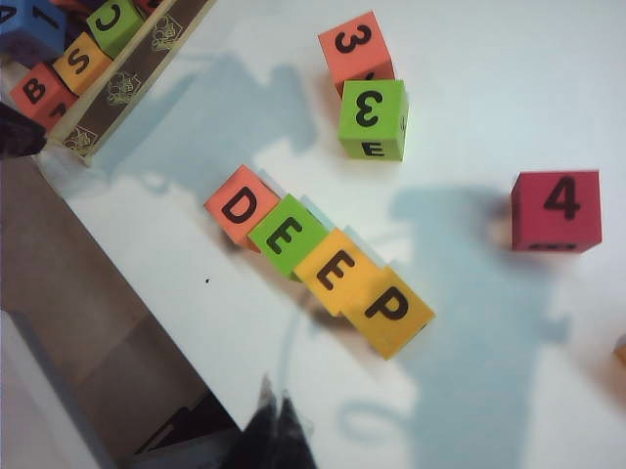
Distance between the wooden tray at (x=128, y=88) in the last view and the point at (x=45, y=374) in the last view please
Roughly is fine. A straight line from the wooden tray at (x=128, y=88) in the last view to the point at (x=45, y=374) in the last view would be 32 cm long.
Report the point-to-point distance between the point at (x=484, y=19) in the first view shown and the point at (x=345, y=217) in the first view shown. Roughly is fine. The distance of the point at (x=484, y=19) in the first view shown from the point at (x=345, y=217) in the first view shown is about 22 cm.
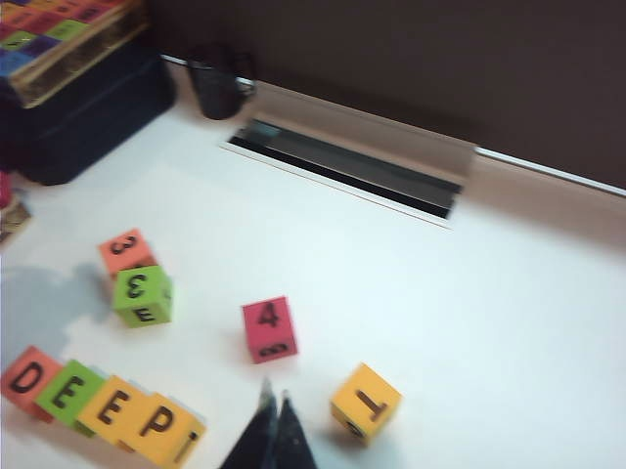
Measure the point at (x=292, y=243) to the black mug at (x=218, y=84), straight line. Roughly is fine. The Euclidean distance from the point at (x=292, y=243) to the black mug at (x=218, y=84) measures 31 cm.
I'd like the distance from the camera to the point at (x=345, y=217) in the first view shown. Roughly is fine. The camera sees the point at (x=345, y=217) in the first view shown at a depth of 41 cm.
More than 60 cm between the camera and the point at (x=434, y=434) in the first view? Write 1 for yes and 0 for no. 0
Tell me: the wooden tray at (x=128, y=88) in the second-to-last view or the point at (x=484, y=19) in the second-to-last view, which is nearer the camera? Of the wooden tray at (x=128, y=88) in the second-to-last view and the point at (x=484, y=19) in the second-to-last view, the camera is closer to the point at (x=484, y=19) in the second-to-last view.
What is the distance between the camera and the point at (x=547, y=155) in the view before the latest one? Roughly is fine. The point at (x=547, y=155) in the view before the latest one is at a depth of 37 cm.
